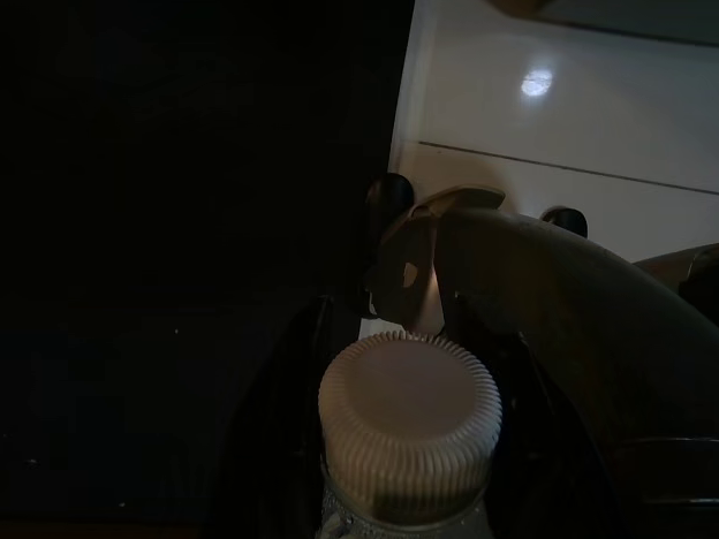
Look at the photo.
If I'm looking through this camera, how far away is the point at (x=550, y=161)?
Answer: Around 60.4 centimeters.
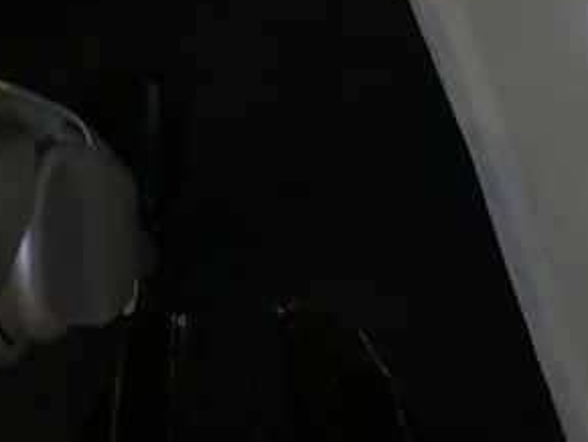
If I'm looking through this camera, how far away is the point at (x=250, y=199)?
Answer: Around 62.9 centimeters.
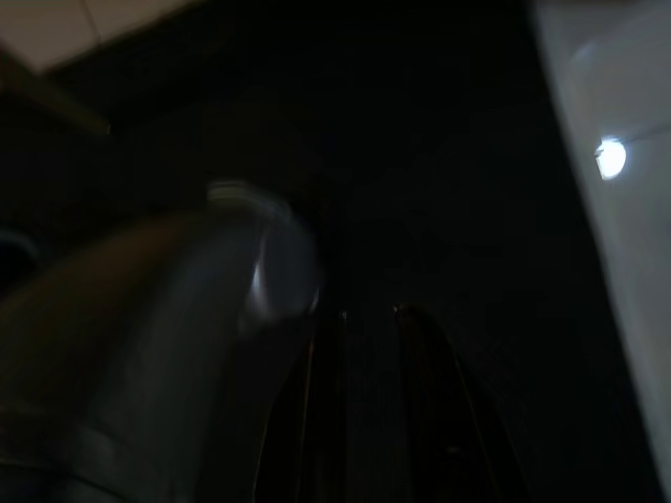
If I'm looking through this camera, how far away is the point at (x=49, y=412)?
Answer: Around 11.8 centimeters.
